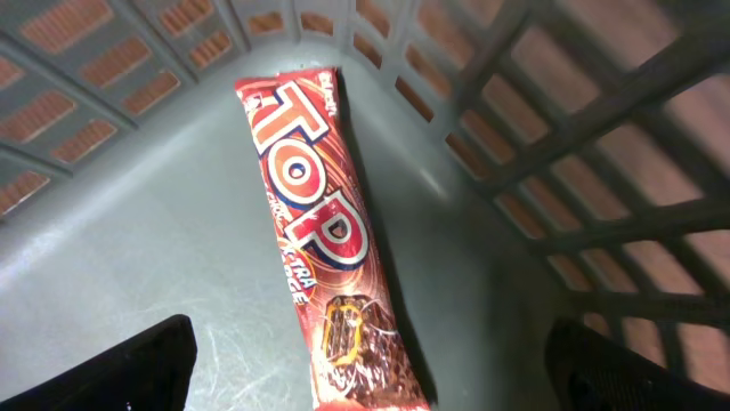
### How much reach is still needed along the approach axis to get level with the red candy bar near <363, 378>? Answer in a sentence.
In the pointing direction, the distance still to close between the jaws and the red candy bar near <363, 378> is 41 mm.

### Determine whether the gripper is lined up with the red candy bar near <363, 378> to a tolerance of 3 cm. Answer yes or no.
No.

